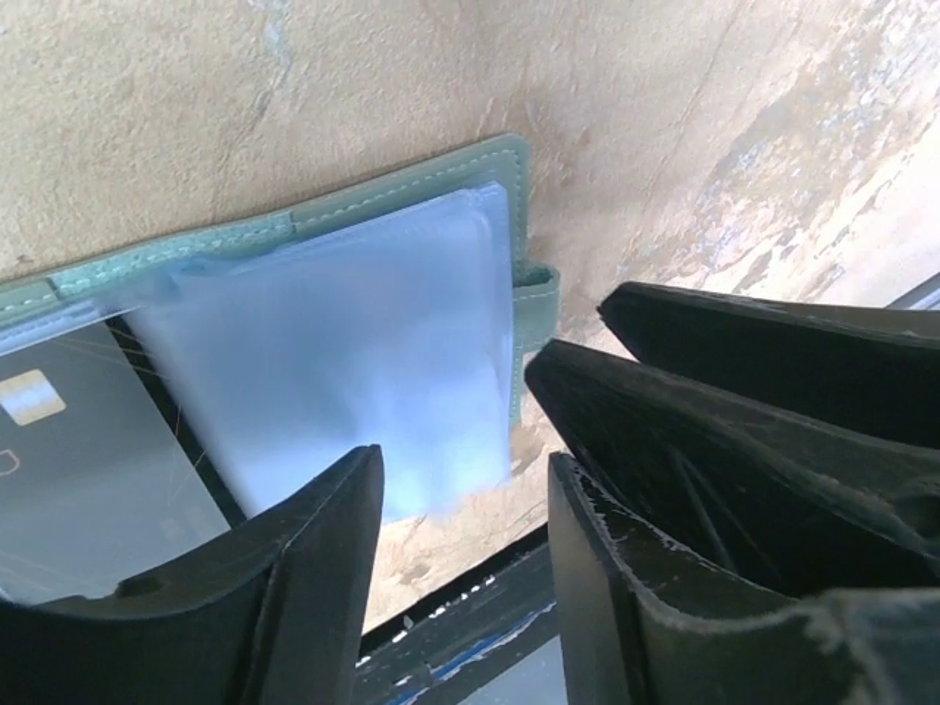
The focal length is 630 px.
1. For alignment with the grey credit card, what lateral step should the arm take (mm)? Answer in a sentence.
Laterally, the grey credit card lies away from the gripper tips by 86 millimeters left.
